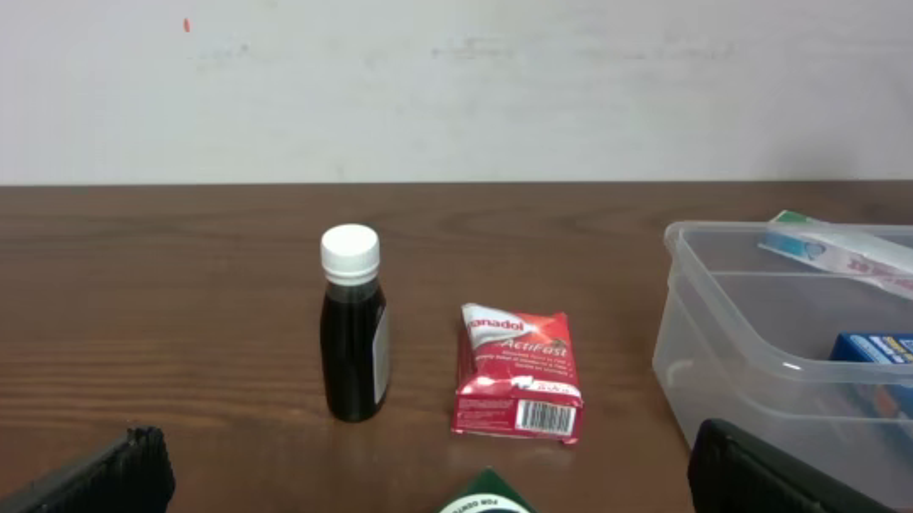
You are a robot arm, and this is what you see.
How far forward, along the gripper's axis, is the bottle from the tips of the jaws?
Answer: 17.1 centimeters
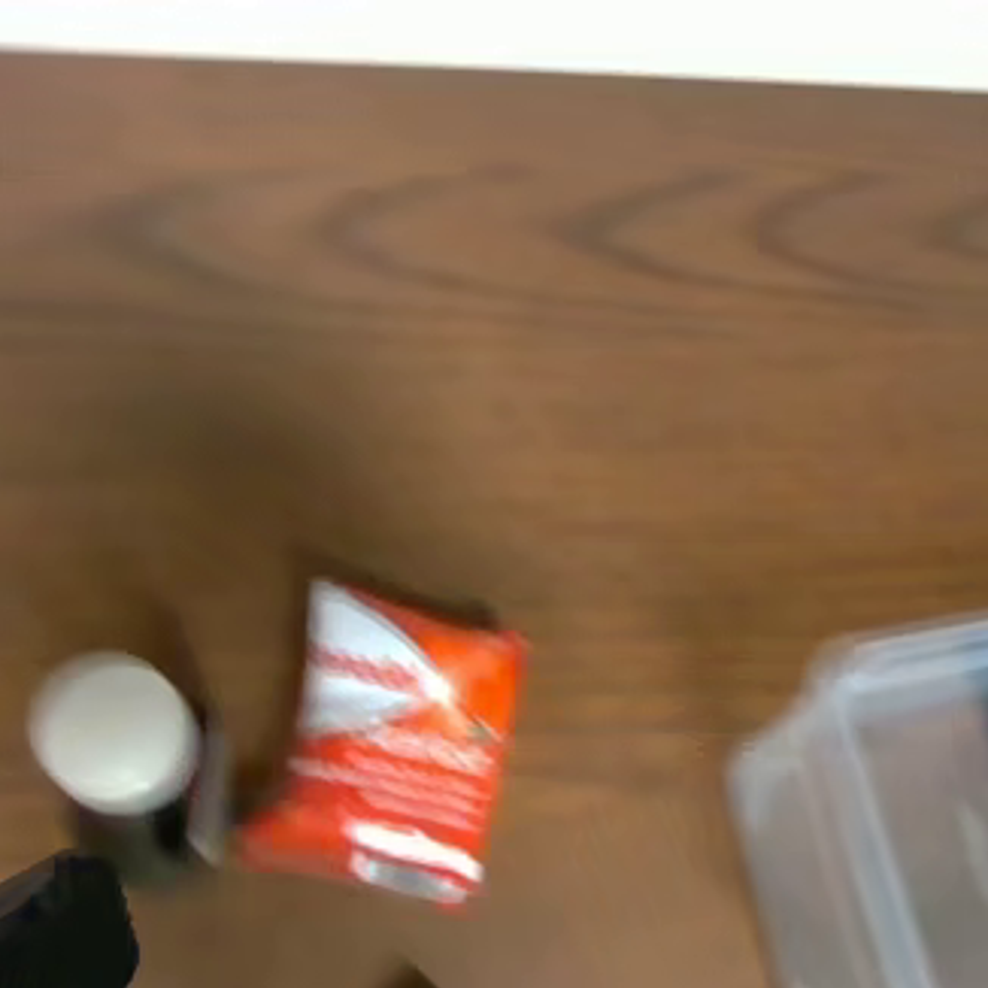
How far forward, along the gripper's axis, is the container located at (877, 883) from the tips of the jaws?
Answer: 11.8 centimeters
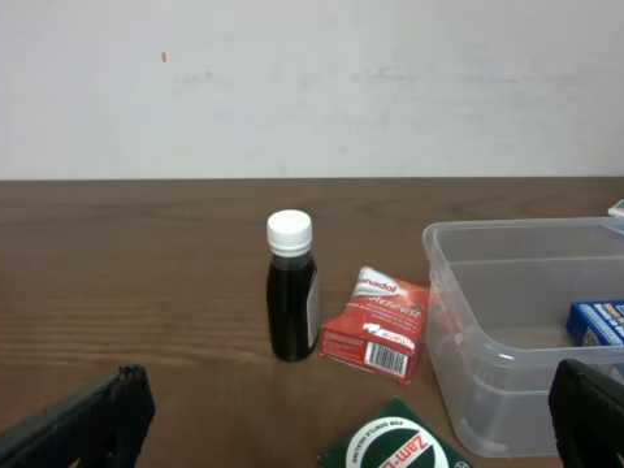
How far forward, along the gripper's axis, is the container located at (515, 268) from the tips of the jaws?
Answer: 20.4 centimeters
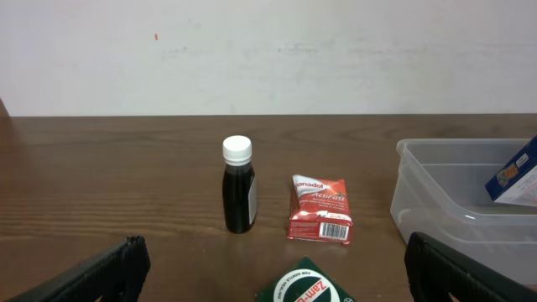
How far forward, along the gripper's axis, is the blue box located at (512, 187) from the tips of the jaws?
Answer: 19.4 centimeters
